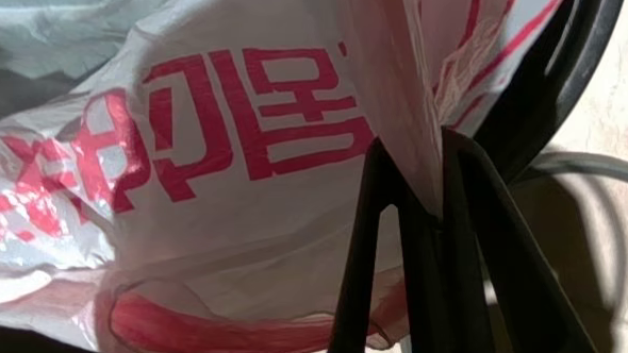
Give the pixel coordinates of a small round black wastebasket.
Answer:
(594, 18)

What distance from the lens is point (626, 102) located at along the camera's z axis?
1.576 ft

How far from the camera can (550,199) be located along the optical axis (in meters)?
0.507

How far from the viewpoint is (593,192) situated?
19.73 inches

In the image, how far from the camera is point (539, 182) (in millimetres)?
506
